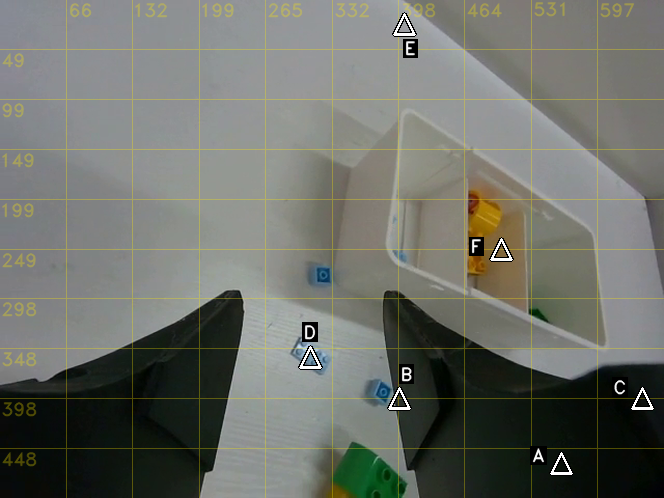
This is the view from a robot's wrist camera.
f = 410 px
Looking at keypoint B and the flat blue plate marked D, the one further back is the flat blue plate marked D.
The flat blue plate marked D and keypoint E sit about 449 mm from each other.
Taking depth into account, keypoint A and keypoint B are 80 mm apart.
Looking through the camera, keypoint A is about 43 mm away.
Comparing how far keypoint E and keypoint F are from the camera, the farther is keypoint E.
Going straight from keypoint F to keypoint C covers 428 mm.
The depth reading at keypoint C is 33 mm.
